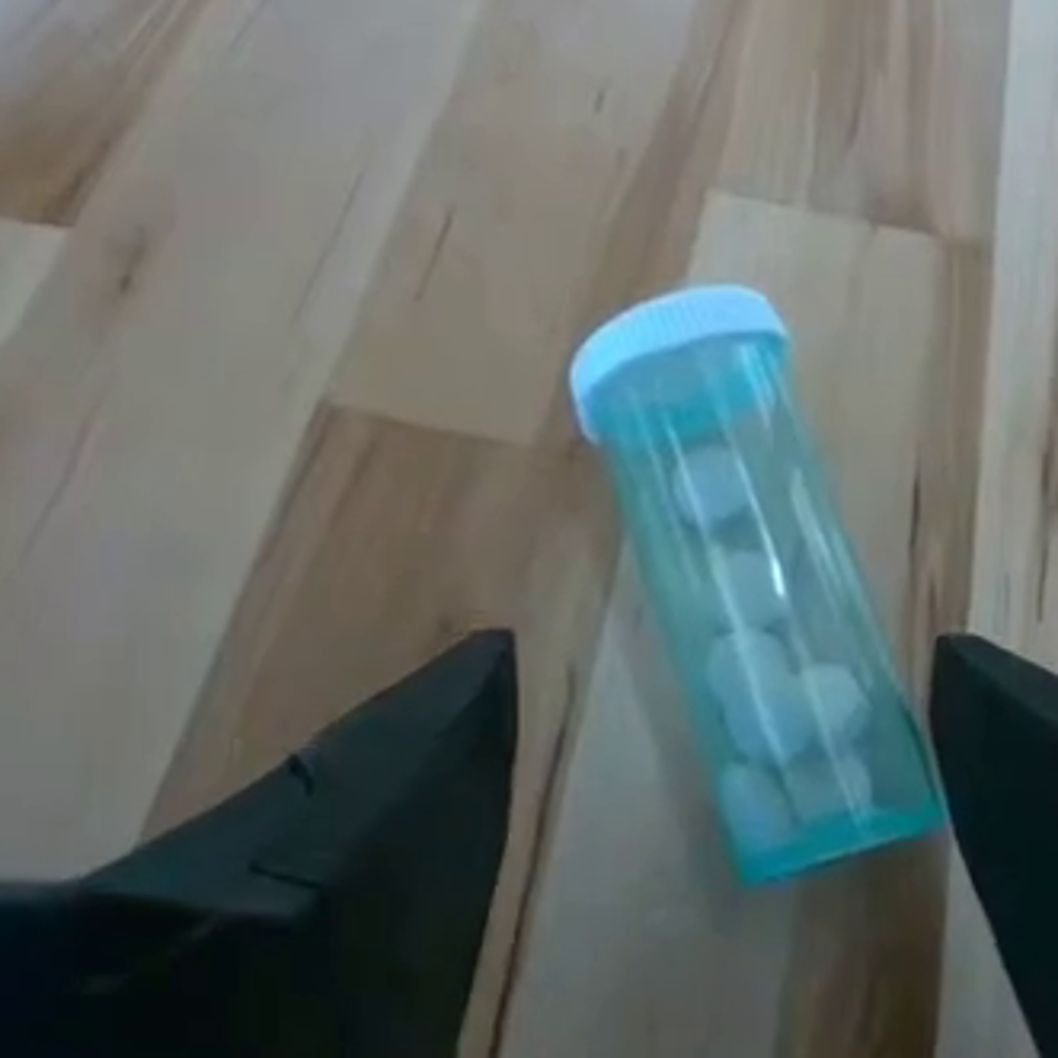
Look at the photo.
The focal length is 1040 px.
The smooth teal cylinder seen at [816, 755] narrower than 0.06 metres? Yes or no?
Yes
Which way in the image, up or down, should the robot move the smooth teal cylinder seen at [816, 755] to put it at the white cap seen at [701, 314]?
Up
